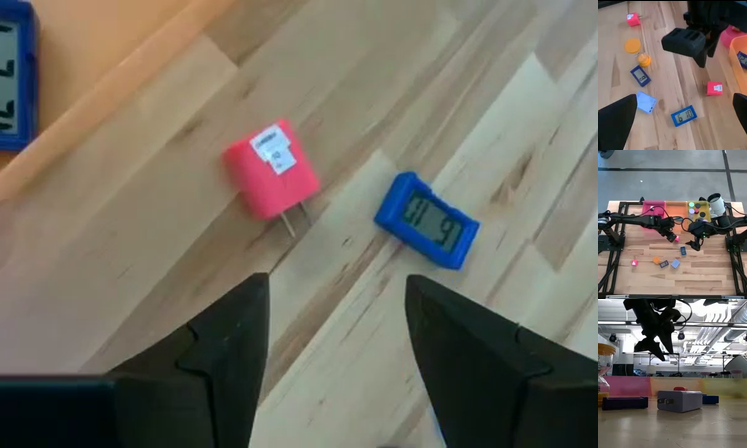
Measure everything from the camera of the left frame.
**Question:** Of the blue clock at pixel x=429, y=221 and the red plug block at pixel x=272, y=168, which has the smaller depth?
**Answer:** The red plug block

**Question:** dist the red plug block at pixel x=272, y=168 to the blue clock at pixel x=429, y=221, in inches? Roughly is fine. Say it as you would aloud.
**Answer:** Four inches

